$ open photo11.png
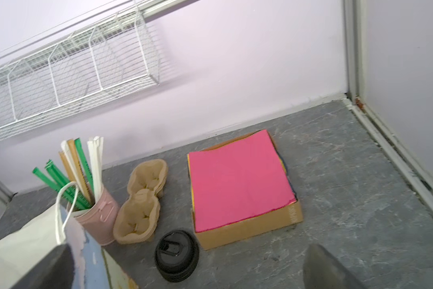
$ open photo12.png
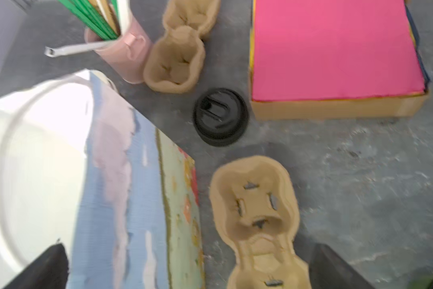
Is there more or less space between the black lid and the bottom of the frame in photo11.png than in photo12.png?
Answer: Less.
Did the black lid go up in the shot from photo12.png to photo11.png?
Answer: No.
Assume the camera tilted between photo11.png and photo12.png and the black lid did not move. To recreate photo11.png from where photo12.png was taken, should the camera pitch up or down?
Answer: Up.
